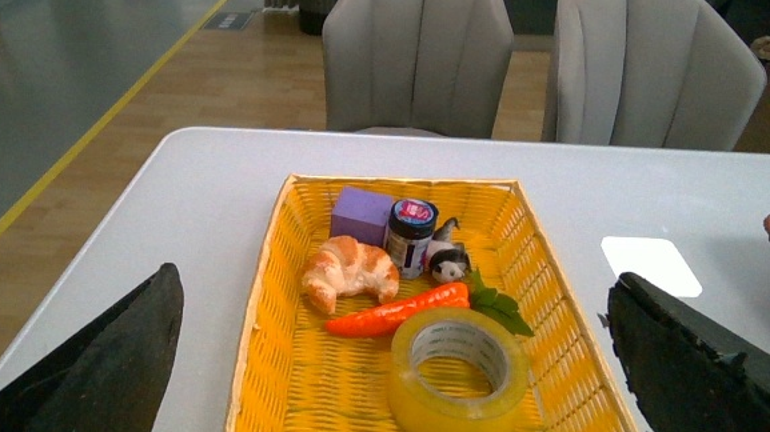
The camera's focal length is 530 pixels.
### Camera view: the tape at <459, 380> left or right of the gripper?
Right

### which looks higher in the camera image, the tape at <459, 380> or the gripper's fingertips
The gripper's fingertips

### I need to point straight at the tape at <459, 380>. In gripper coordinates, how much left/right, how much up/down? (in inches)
3.8 in right; 12.7 in down

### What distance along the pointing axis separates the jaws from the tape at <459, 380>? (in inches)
9.4 in

